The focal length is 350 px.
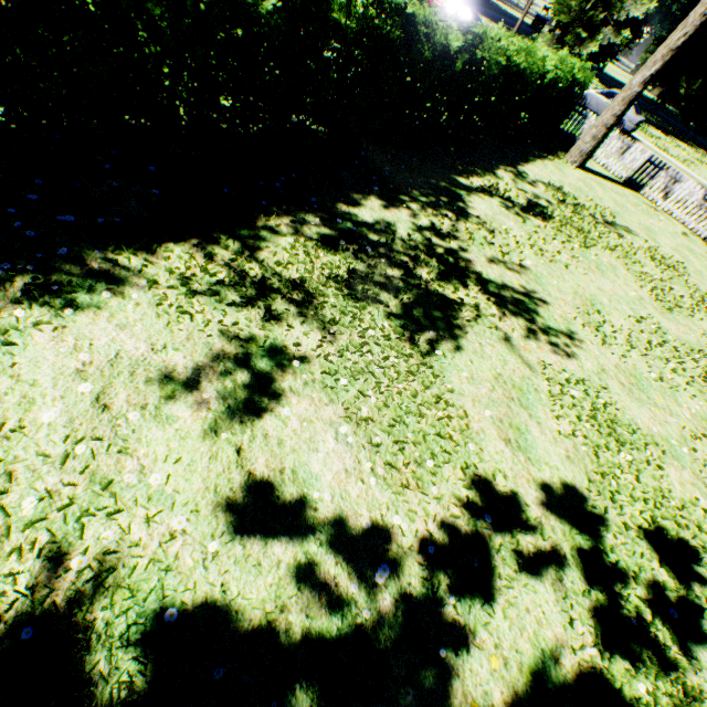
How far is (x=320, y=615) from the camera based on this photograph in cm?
278

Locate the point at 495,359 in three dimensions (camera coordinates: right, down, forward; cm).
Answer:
(215, 9, 536)

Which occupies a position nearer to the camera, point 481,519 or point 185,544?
point 185,544

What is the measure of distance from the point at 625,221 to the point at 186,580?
15.5 metres

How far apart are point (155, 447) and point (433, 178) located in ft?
27.0

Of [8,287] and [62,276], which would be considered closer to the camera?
[8,287]

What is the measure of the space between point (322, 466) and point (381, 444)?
729 mm

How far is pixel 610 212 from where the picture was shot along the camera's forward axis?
11.9m

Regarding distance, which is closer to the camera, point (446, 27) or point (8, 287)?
point (8, 287)

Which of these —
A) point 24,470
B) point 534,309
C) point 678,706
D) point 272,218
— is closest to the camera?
point 24,470

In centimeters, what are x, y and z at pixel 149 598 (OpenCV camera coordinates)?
(-143, 172, 249)

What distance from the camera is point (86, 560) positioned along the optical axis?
2.44m

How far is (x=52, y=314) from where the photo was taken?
3.40 m

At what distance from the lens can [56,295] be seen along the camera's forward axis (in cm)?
352

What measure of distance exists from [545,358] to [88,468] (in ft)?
20.1

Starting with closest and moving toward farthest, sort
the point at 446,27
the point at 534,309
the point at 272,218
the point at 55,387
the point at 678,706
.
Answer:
the point at 55,387 → the point at 678,706 → the point at 272,218 → the point at 534,309 → the point at 446,27

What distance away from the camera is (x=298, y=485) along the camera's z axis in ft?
10.8

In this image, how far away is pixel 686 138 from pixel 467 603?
5843 cm

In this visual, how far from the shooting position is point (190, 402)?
3375mm

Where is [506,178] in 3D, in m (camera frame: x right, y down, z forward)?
(4.48, -5.12, 10.34)

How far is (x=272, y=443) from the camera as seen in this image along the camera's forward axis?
3.43 metres

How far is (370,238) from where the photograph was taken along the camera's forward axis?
606 centimetres

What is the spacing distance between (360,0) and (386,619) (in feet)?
29.0
